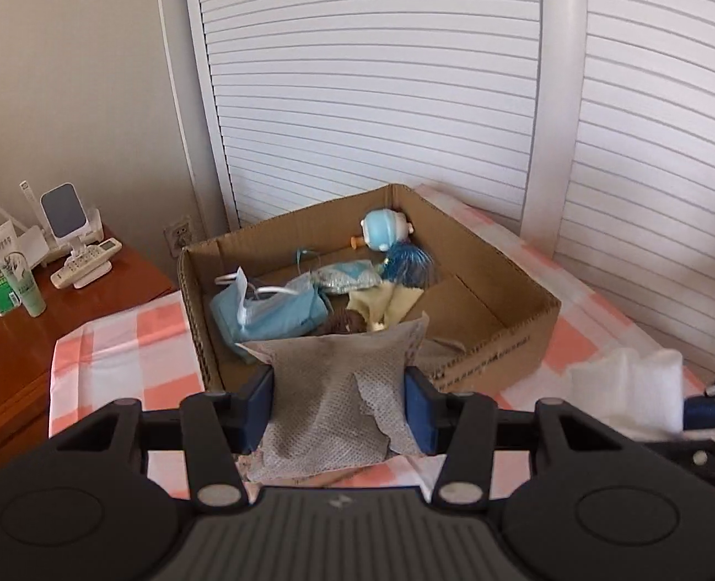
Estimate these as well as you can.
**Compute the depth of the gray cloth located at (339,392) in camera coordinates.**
About 13.9 cm.

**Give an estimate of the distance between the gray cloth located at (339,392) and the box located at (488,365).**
About 16.0 cm.

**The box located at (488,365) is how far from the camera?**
About 26.7 cm.

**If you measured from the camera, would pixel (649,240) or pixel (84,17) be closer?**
Pixel (649,240).

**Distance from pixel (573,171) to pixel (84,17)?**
About 91.3 cm.

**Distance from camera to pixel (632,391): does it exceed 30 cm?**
Nope.

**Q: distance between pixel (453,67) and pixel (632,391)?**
About 46.3 cm.

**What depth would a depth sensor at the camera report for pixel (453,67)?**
About 47.1 cm.

